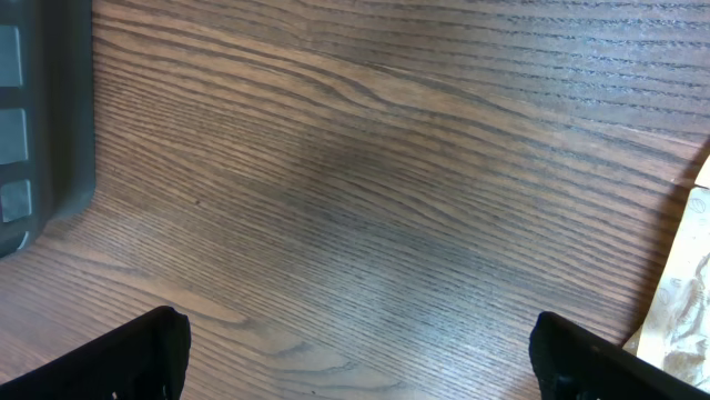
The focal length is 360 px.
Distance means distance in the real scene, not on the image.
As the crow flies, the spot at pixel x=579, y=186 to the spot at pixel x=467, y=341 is 9.5 cm.
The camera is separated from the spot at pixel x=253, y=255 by 21.4 cm.
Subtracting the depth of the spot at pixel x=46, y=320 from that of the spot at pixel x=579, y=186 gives -13.8 cm.
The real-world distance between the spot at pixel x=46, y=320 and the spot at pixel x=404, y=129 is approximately 33.0 cm.
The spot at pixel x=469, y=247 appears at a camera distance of 17.5 cm.
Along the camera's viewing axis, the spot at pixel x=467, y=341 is 18.9 cm out.
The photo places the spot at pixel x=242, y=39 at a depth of 18.0 cm.
